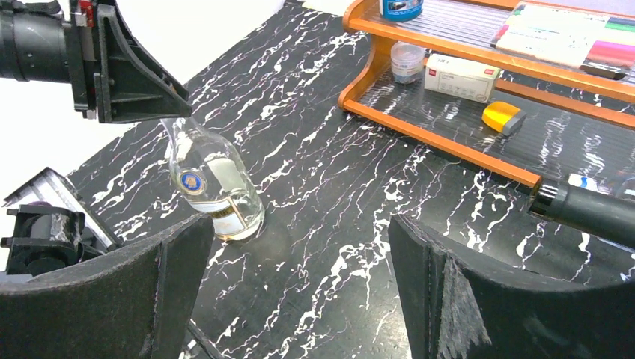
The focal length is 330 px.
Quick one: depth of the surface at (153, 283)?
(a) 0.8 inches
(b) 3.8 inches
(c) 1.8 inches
(b) 3.8 inches
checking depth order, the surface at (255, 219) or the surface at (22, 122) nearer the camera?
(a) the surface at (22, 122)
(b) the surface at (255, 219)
(b) the surface at (255, 219)
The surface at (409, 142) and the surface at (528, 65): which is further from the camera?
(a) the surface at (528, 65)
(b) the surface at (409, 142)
(b) the surface at (409, 142)
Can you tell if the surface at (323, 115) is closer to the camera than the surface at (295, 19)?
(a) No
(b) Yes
(b) Yes
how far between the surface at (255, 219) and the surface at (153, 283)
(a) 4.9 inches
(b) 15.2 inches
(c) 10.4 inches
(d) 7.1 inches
(b) 15.2 inches
